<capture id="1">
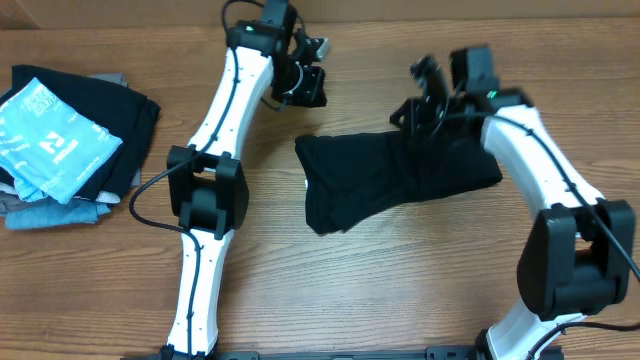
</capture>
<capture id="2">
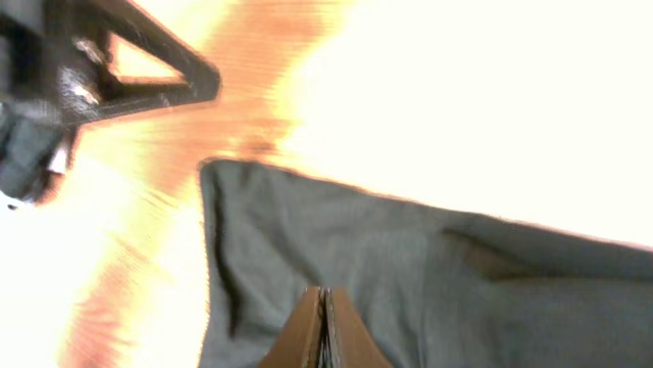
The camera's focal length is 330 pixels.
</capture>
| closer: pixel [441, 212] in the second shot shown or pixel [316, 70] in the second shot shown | pixel [441, 212] in the second shot shown |
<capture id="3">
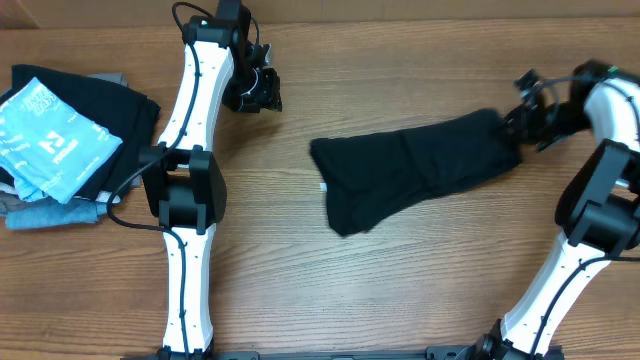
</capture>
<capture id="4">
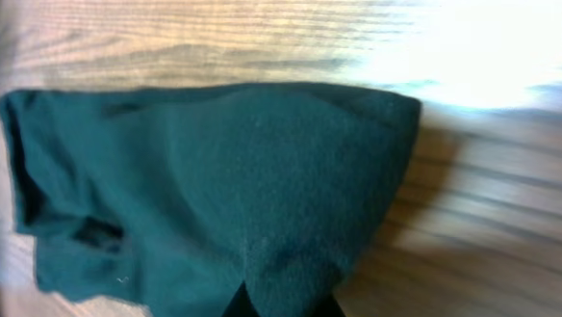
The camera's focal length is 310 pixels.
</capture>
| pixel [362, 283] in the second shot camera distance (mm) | 204 |
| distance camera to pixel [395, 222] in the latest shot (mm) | 138 |
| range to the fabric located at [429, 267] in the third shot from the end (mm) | 191 |
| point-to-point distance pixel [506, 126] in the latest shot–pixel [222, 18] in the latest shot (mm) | 155 |
